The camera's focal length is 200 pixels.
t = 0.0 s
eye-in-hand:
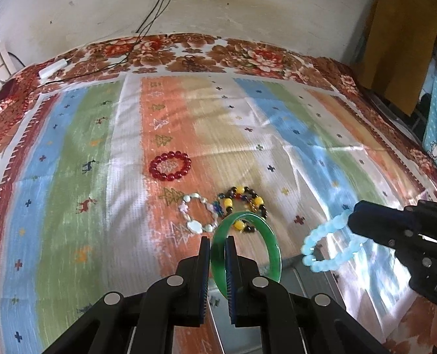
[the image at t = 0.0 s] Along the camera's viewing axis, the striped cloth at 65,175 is 29 cm out.
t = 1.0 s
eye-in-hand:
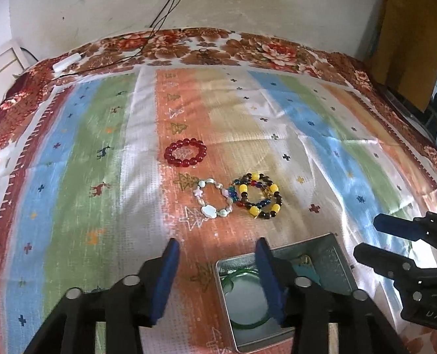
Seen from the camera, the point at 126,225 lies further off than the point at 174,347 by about 9 cm.
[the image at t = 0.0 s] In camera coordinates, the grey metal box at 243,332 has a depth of 18 cm.
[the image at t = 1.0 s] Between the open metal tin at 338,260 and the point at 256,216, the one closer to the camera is the open metal tin at 338,260.
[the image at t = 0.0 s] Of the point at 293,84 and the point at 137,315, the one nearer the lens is the point at 137,315.
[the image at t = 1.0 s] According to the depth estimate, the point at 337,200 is 30 cm from the camera.
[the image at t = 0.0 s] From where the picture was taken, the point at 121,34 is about 70 cm away.
